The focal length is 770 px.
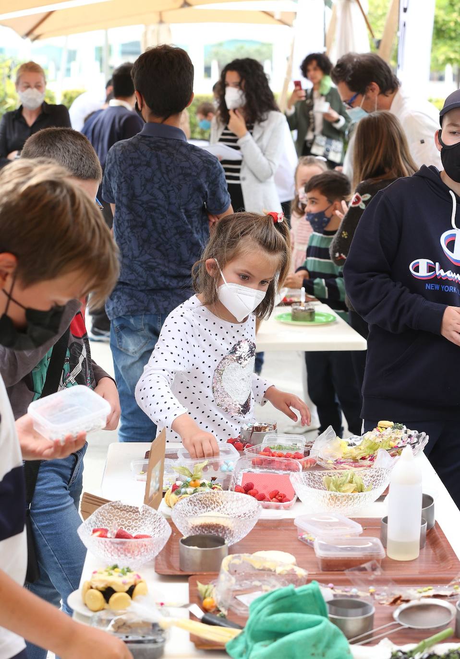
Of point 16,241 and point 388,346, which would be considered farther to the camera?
point 388,346

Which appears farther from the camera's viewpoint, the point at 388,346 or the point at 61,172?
the point at 388,346

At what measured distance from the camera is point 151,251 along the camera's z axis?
3.31 meters

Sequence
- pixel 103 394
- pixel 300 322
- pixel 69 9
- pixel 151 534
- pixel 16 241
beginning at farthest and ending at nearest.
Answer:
pixel 69 9 > pixel 300 322 > pixel 103 394 > pixel 151 534 > pixel 16 241

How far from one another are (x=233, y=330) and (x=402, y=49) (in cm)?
432

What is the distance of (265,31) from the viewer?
16656 mm

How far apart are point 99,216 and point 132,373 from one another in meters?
2.16

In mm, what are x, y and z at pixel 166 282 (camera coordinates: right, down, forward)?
(-270, -202, 3293)

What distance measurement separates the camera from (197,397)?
2.46 m

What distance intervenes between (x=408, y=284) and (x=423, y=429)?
18.4 inches

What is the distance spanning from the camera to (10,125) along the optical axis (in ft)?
22.4

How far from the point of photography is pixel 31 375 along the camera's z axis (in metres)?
1.92

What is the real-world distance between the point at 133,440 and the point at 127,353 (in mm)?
379

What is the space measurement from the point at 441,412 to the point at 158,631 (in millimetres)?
1416

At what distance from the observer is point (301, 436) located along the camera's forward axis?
7.34 ft

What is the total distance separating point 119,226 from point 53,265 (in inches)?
87.2

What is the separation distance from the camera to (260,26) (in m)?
12.6

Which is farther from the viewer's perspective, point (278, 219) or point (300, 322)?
point (300, 322)

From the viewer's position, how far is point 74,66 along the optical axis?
2006 centimetres

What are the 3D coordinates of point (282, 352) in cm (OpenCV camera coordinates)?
(47, 21, 698)

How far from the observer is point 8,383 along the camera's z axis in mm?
1833

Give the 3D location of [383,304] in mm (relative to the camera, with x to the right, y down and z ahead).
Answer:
(487, -78, 2441)

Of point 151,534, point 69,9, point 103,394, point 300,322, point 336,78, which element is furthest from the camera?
point 69,9
